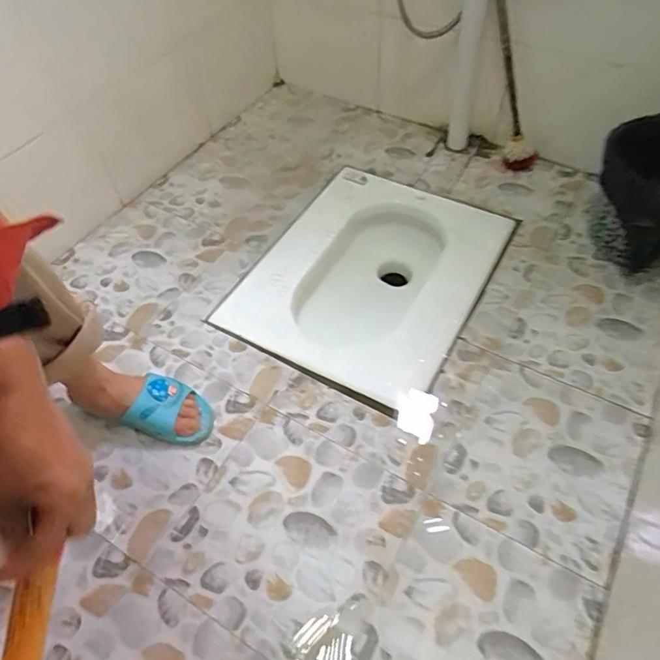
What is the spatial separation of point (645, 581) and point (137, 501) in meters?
0.724

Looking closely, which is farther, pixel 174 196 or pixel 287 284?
pixel 174 196

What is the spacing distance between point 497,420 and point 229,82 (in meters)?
1.121

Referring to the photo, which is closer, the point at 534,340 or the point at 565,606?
the point at 565,606

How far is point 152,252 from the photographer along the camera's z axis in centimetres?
112.7

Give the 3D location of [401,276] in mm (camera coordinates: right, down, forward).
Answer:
(177, -134, 1277)

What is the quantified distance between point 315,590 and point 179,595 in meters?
0.187

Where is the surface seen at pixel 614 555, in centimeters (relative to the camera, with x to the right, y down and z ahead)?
(39.0, 31.0, 70.5)

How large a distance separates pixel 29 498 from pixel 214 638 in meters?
0.454

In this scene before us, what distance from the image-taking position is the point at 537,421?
33.48 inches

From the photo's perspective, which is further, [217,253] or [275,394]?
[217,253]

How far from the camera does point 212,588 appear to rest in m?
0.709

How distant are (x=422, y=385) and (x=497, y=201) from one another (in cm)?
52.6

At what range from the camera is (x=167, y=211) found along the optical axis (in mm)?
1205

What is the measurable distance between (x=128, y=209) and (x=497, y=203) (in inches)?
33.75

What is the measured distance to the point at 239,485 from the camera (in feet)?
2.621

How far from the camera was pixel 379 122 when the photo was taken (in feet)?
4.679

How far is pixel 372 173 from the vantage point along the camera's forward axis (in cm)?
130.4

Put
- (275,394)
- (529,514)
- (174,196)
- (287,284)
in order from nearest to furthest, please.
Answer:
(529,514) → (275,394) → (287,284) → (174,196)

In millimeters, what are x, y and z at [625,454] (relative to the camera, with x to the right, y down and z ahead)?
(460, 194, 801)

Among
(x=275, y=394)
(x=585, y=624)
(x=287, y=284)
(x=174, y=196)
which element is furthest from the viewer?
(x=174, y=196)

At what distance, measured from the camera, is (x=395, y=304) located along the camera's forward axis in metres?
1.199

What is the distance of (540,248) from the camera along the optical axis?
1.108m
